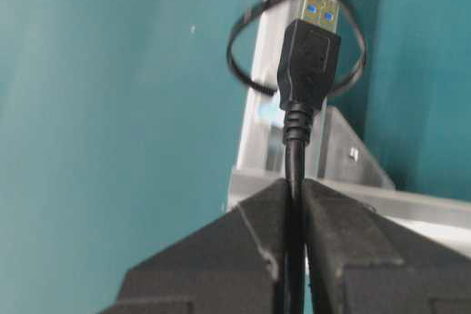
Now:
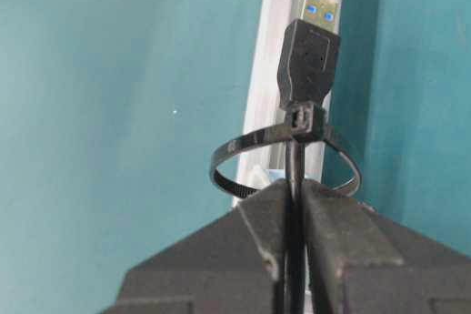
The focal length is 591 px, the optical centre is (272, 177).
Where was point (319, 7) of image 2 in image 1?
moved
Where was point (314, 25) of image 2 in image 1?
moved
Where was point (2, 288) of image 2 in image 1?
[33, 186]
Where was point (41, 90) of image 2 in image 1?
[69, 11]
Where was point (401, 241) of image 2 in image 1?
on the gripper
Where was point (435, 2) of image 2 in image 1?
out of view
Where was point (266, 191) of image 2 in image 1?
on the gripper
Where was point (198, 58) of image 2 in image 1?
out of view
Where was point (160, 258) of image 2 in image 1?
on the gripper
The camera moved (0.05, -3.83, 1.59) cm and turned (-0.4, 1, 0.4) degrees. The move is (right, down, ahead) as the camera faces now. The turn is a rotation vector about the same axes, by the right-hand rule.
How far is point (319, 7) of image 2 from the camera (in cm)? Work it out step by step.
In image 1: it moved, so can't triangulate
Depth by eye ≈ 15.5 cm
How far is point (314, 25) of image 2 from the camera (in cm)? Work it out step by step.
In image 1: it moved, so can't triangulate
Depth by eye ≈ 14.9 cm
